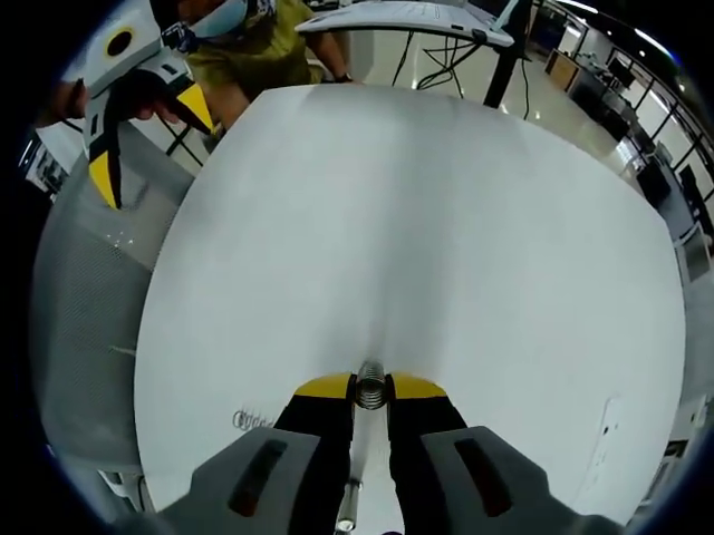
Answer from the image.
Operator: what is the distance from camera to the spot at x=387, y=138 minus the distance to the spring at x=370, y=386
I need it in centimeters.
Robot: 14.5 cm
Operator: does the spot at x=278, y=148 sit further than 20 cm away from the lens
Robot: yep
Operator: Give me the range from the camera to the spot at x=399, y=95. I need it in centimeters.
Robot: 29.2 cm
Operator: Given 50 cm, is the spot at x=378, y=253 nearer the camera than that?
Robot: yep
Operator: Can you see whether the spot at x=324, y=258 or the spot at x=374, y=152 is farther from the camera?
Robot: the spot at x=374, y=152
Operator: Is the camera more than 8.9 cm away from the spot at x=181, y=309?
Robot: yep
